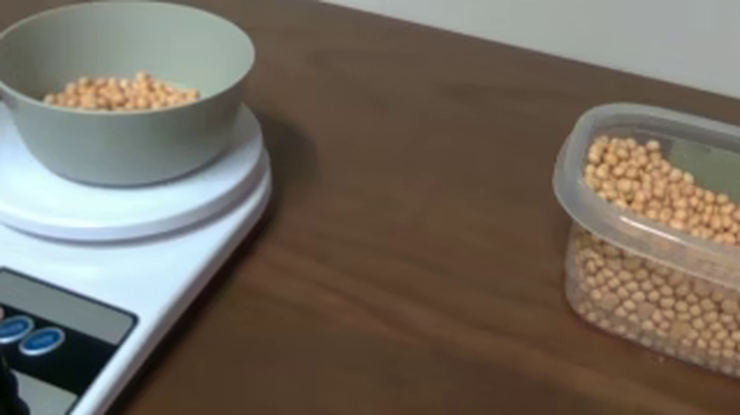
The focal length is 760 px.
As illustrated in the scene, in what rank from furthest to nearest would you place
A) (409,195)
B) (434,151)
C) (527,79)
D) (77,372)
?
(527,79)
(434,151)
(409,195)
(77,372)

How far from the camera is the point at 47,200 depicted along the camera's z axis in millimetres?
326

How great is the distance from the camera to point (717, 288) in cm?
30.3

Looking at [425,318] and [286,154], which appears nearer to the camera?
[425,318]

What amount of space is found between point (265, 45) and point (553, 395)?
13.74 inches

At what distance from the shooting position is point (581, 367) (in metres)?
0.32

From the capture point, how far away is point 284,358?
1.032 ft

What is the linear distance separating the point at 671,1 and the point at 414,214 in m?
0.31

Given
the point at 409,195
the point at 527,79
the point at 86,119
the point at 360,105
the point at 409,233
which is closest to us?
the point at 86,119

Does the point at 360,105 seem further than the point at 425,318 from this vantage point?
Yes

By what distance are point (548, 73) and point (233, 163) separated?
30.0cm

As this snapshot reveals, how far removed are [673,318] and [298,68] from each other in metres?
0.31

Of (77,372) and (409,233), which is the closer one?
(77,372)

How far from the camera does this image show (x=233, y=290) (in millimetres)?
343

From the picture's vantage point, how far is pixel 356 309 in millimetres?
340

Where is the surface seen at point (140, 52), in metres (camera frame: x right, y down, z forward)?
(-0.122, -0.083, 0.396)

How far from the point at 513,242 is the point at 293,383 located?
0.14m

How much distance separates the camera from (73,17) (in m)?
0.38

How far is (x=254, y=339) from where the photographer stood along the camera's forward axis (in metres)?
0.32

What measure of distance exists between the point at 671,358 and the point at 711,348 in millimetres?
18

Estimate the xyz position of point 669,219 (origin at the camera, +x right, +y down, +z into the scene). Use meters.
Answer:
(0.132, 0.005, 0.331)

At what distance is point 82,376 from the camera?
10.83 inches

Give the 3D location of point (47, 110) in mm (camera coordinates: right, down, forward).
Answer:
(-128, -39, 299)
